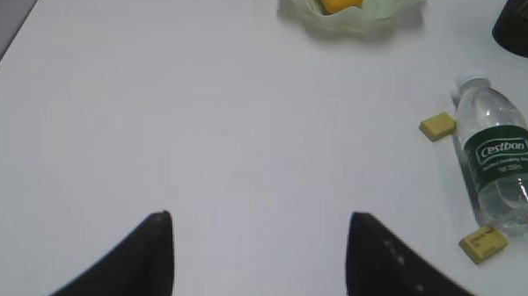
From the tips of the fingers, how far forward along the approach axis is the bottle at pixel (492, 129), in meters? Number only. 0.264
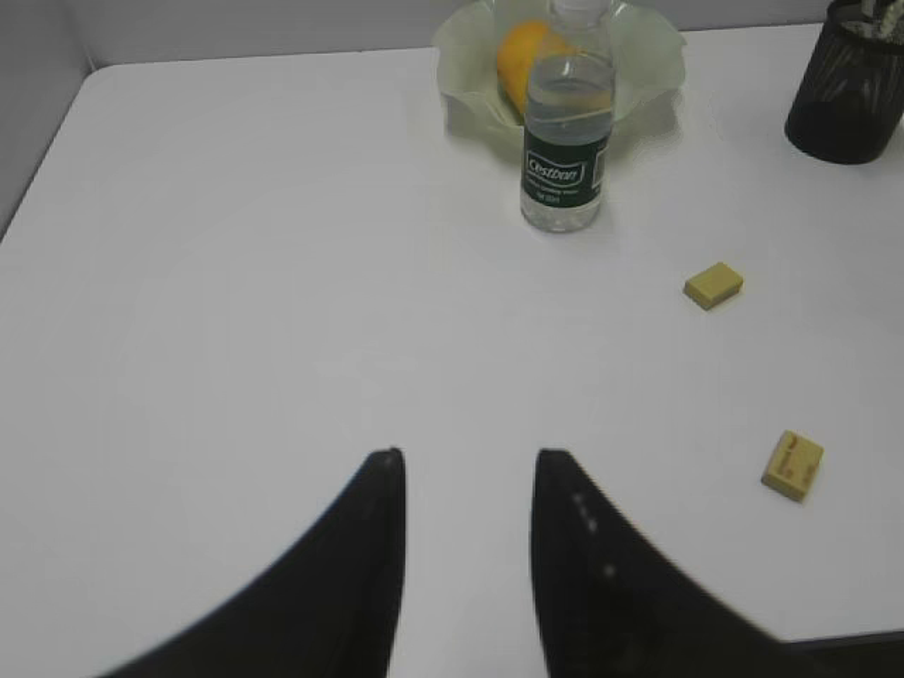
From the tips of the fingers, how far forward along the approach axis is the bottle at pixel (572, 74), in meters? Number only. 0.348
